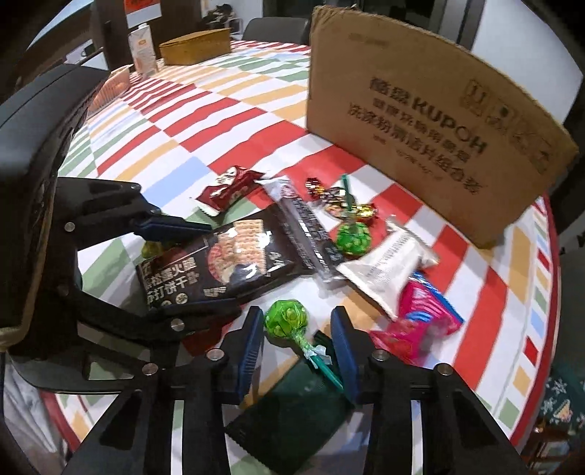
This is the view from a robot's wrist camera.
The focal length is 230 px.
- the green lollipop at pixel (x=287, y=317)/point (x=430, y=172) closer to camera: the green lollipop at pixel (x=287, y=317)
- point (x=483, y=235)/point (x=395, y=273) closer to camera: point (x=395, y=273)
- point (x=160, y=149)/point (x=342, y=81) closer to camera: point (x=342, y=81)
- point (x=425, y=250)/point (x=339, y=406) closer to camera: point (x=339, y=406)
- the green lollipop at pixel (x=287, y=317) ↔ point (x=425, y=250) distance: 0.105 meters
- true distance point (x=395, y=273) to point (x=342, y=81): 0.165 meters
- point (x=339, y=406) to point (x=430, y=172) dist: 0.191 meters
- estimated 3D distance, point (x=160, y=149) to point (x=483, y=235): 0.364 meters
